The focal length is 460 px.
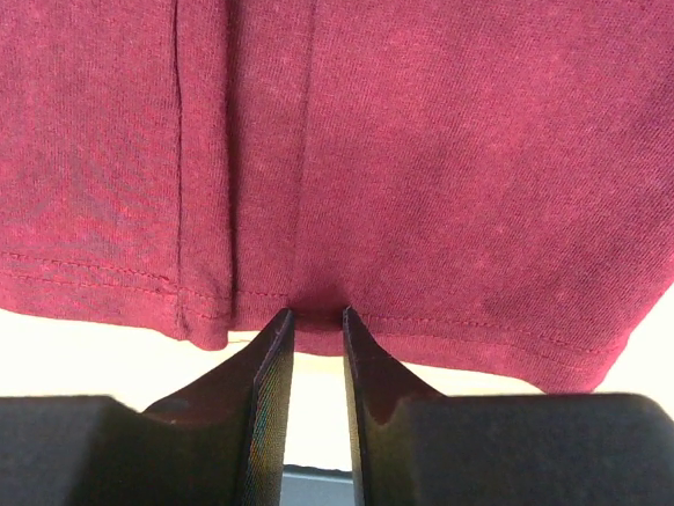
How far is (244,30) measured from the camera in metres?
0.103

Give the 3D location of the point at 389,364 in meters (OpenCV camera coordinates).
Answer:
(0.011, 0.024, 0.097)

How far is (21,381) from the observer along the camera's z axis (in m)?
0.188

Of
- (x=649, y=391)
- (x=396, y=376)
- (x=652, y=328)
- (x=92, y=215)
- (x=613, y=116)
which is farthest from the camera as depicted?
(x=649, y=391)

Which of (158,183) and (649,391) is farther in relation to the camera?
(649,391)

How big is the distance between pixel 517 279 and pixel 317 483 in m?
0.158

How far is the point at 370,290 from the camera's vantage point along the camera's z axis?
144mm

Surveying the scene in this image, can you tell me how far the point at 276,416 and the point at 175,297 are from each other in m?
0.058

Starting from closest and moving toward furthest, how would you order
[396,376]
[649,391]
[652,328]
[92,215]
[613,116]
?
[396,376]
[613,116]
[92,215]
[652,328]
[649,391]

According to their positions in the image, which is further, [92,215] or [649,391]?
[649,391]

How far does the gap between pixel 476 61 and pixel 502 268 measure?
61mm

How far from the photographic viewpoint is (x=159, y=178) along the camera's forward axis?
0.411 ft

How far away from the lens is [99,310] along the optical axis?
153 millimetres

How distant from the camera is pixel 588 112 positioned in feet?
0.359

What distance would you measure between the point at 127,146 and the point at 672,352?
19.3 cm

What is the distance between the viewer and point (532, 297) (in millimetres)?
142

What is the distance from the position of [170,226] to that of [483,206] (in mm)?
90

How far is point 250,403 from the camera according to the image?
0.083m

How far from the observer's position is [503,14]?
0.316ft

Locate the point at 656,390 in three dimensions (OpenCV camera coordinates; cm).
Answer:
(12.6, 5.4, 17.7)

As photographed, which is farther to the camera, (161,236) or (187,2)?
(161,236)

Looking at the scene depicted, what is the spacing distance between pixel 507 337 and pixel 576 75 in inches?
3.31

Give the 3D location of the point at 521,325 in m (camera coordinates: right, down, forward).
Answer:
(0.061, 0.024, 0.149)
